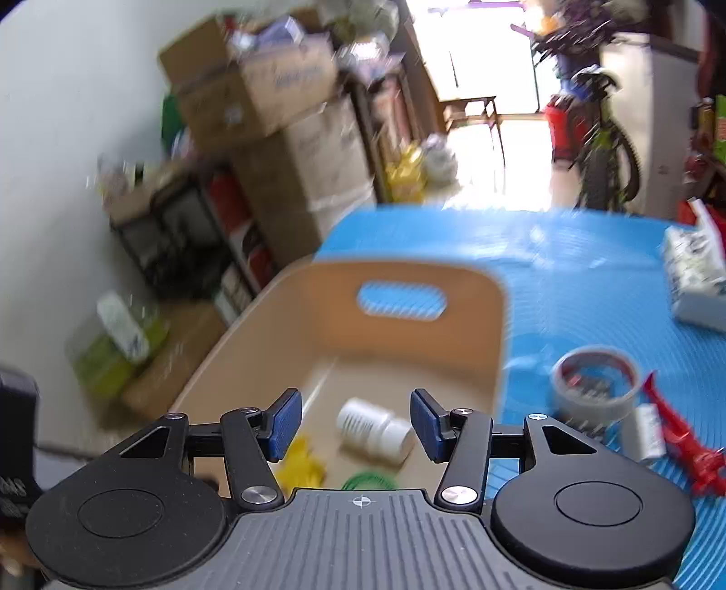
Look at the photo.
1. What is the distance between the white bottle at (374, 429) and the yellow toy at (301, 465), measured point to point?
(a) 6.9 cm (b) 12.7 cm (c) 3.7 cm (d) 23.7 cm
a
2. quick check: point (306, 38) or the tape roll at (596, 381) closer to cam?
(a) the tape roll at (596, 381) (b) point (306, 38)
a
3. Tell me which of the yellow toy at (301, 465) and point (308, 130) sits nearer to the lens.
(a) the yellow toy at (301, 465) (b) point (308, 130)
a
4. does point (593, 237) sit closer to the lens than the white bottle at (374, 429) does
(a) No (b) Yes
a
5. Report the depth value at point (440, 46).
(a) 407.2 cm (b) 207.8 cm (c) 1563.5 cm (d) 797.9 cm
b
